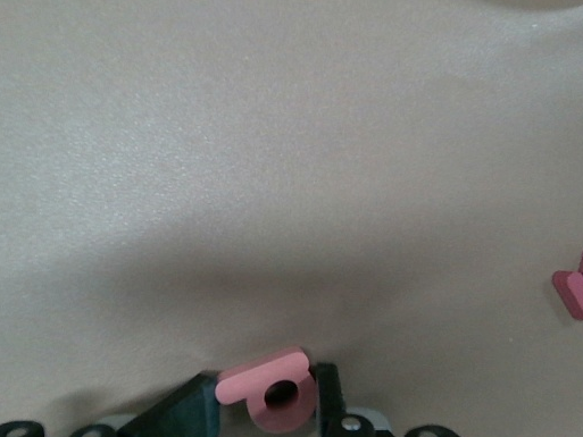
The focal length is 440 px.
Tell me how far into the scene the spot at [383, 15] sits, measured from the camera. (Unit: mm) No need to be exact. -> 166 mm
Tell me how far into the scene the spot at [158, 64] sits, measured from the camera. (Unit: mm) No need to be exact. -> 150 mm
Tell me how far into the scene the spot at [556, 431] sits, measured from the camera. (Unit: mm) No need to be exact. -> 175 mm
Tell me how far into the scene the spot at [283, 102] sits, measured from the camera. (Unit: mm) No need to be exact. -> 158 mm
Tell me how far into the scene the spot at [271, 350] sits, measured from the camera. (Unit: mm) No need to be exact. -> 155 mm
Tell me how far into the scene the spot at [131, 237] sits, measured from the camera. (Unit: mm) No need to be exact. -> 146 mm
